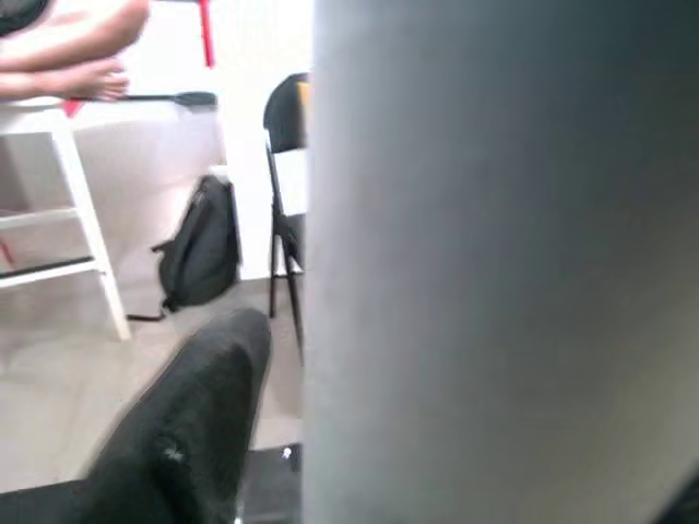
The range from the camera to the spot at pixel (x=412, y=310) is 6.0 cm.
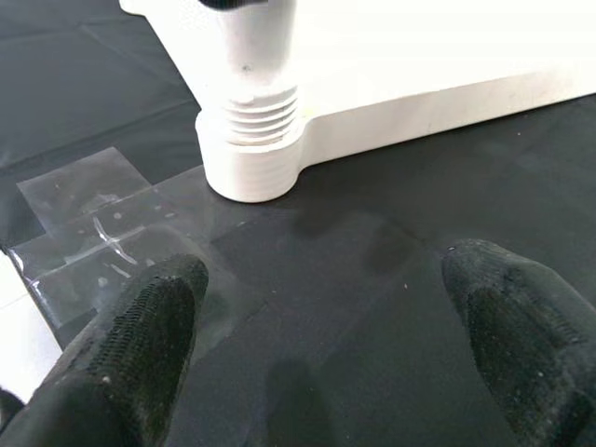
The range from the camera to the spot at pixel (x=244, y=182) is 20.1 cm.
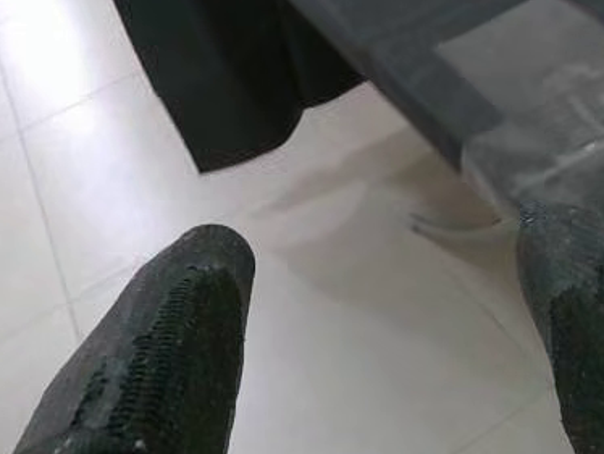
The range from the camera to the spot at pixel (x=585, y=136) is 21.5 cm.
